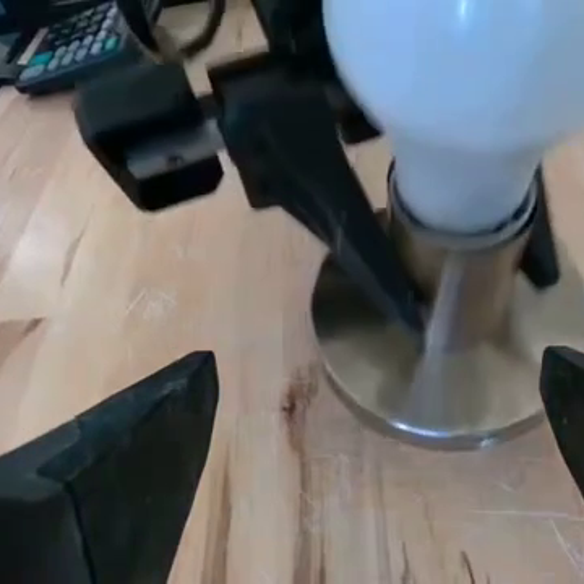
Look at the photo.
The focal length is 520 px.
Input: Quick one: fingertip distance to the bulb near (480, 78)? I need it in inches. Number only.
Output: 2.6
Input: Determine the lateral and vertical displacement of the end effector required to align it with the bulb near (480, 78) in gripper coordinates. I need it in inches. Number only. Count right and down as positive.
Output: 0.8, -2.3
